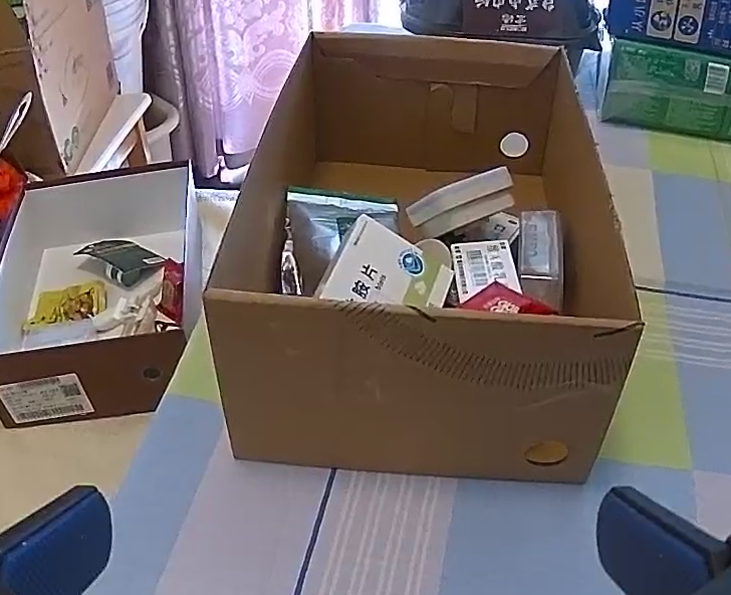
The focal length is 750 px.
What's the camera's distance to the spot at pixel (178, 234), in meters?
~1.048 m

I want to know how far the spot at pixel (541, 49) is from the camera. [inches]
~23.0 in

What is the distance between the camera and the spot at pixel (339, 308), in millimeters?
~351 mm

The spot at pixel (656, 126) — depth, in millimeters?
~734 mm

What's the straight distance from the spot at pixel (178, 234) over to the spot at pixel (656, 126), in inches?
~25.9 in

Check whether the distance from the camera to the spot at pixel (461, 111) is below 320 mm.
No

